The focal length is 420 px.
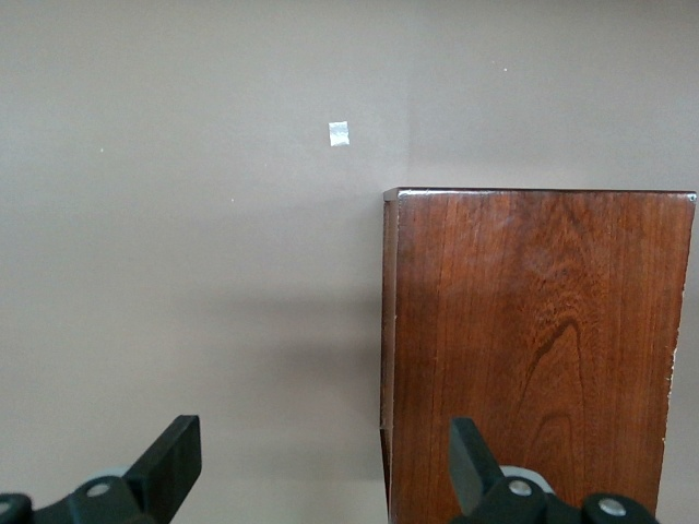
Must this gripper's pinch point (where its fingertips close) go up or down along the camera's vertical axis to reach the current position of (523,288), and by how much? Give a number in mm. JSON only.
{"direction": "up", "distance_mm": 43}

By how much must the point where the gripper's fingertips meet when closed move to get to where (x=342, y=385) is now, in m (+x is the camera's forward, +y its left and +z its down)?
(0.438, 0.005, 0.107)

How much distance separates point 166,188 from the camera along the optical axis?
56.0 centimetres

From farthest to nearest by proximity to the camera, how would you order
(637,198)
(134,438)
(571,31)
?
(134,438) → (571,31) → (637,198)

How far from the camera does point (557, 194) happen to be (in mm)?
359

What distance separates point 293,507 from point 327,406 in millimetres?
170

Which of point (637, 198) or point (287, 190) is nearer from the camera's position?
point (637, 198)

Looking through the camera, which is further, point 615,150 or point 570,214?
point 615,150

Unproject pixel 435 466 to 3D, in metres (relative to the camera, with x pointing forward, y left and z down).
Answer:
(0.395, -0.077, 0.188)

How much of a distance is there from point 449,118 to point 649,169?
0.910 feet

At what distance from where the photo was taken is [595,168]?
0.559m

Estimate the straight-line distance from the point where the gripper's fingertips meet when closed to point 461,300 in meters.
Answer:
0.235

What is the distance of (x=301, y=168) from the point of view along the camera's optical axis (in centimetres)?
55.7

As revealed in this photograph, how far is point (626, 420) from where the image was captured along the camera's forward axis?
389 millimetres

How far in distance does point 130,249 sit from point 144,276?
0.135ft

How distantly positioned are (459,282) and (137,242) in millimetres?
438

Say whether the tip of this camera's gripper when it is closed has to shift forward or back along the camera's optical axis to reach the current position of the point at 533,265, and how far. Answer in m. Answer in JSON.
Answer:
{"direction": "forward", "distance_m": 0.203}

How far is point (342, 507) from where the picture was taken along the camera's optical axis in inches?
24.87

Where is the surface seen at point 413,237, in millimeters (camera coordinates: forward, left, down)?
(363, -52, -25)

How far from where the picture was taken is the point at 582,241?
365 millimetres

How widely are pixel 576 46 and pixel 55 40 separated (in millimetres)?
662

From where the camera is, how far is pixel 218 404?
1.989 feet

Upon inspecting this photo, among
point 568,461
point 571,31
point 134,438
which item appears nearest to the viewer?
point 568,461

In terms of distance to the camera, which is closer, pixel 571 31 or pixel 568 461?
pixel 568 461

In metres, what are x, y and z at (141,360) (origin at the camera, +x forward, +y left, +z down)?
(0.596, 0.300, 0.133)

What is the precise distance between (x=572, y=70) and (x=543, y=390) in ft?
1.351

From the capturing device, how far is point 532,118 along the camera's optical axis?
549mm
